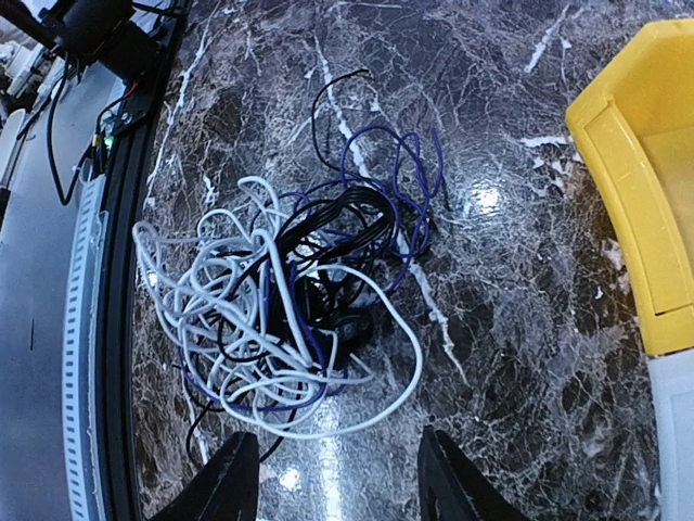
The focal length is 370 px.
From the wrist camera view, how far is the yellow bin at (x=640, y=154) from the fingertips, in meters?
approximately 0.160 m
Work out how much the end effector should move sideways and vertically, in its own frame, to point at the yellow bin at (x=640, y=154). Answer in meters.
right by 0.125 m, then up by 0.078 m
